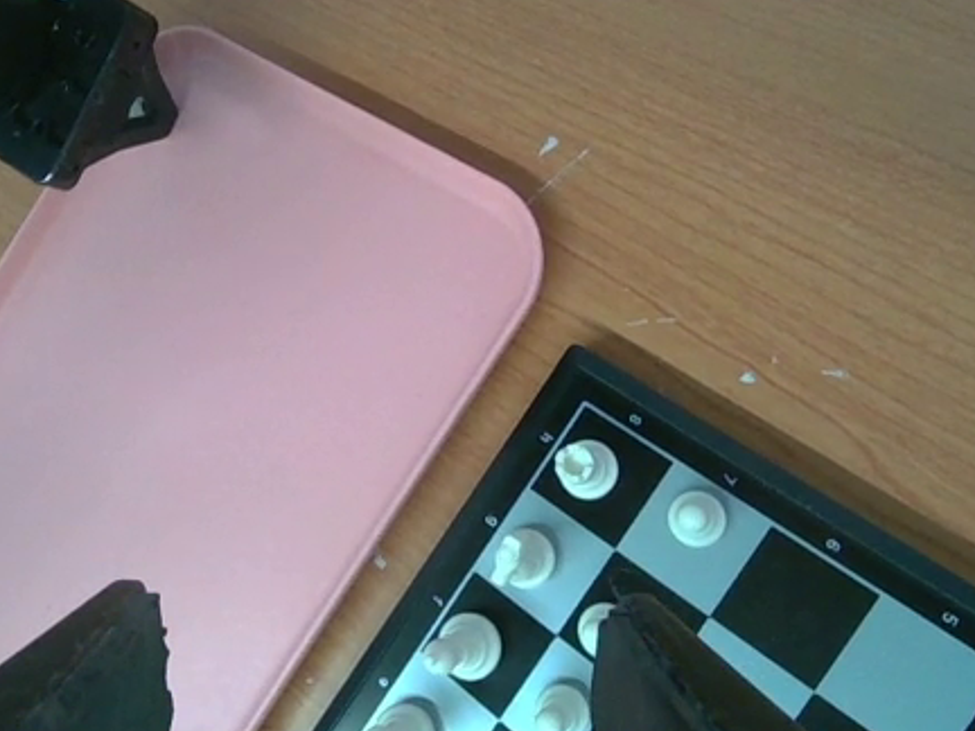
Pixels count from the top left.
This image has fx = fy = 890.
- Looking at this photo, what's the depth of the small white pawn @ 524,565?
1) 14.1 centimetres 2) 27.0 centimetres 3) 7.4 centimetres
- 2
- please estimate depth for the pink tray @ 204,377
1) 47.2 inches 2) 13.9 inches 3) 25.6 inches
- 2
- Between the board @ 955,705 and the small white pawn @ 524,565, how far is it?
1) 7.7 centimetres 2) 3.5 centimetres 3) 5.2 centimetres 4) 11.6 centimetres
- 4
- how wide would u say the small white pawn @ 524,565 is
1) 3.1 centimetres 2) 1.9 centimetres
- 2
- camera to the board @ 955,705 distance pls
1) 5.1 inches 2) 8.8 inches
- 2
